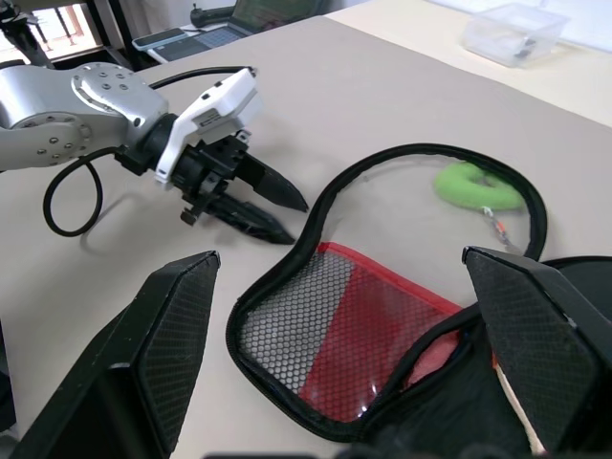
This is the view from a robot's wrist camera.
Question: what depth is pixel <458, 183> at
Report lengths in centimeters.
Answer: About 34.8 cm

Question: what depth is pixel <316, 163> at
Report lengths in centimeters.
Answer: About 39.6 cm

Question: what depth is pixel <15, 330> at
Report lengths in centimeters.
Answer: About 28.2 cm

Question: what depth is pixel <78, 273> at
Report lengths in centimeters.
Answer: About 31.6 cm

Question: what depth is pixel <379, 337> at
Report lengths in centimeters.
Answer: About 25.2 cm

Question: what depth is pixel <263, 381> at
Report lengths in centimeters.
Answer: About 23.1 cm

